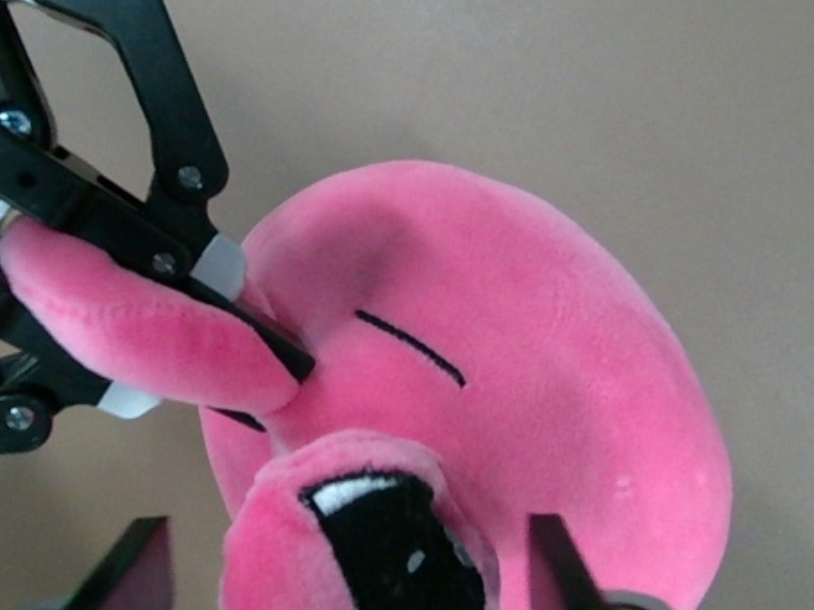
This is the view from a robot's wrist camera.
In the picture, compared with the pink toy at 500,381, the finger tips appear lower.
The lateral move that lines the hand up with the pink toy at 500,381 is 3.5 centimeters to the right.
